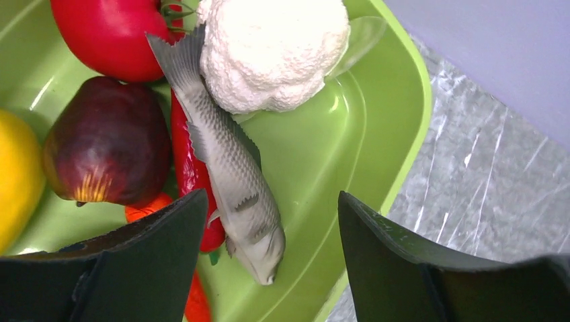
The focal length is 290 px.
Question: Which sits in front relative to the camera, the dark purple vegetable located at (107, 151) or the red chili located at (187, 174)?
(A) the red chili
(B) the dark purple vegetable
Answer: B

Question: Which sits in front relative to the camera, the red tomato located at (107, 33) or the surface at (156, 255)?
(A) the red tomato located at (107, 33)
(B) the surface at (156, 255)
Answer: B

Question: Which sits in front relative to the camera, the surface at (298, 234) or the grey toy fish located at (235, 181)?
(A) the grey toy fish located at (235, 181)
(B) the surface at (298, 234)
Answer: A

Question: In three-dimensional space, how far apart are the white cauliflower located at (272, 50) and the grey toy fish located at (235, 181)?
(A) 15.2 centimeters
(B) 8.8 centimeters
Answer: B

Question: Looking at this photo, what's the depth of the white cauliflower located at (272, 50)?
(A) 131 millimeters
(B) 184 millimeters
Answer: B

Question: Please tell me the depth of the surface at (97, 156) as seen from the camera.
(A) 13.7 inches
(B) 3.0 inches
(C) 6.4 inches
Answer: C

